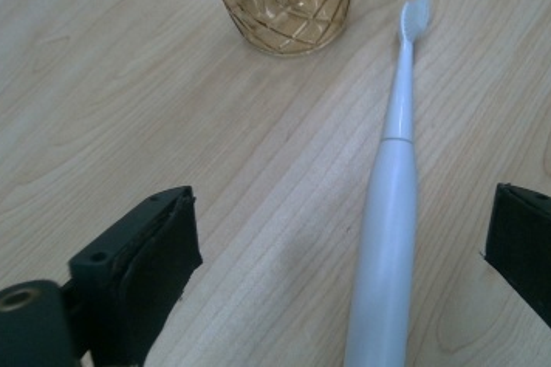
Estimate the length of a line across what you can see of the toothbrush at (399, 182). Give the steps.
Actual size ≈ 2.2 cm
Endpoints: (370, 179), (416, 184)
Size in the image = √((416 − 370)² + (184 − 179)²) = 46 px
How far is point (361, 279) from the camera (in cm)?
15.1
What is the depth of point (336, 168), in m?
0.178
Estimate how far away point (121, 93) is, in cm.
20.3
